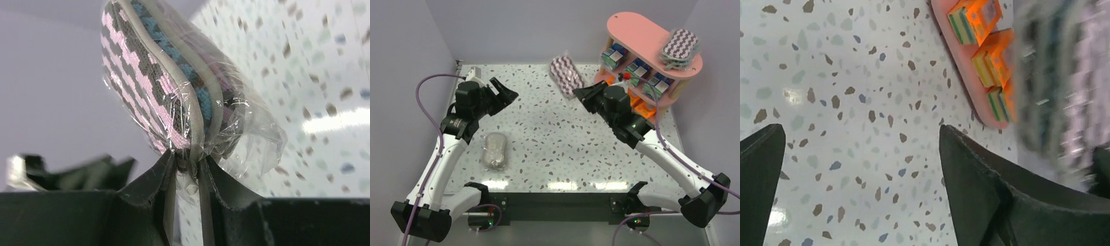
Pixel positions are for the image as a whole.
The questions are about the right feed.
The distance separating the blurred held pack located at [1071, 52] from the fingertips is 17.4 cm.
